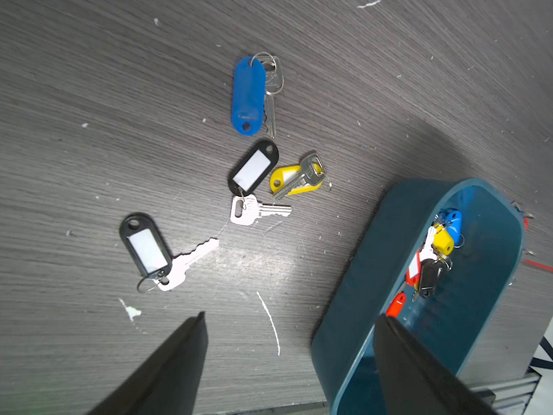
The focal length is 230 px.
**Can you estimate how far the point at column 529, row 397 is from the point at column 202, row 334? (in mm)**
856

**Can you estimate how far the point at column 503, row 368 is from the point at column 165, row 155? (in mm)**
688

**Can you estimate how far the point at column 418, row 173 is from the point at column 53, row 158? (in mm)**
305

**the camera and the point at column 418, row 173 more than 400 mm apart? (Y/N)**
N

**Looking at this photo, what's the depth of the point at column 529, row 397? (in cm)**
53.8

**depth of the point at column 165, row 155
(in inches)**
6.4

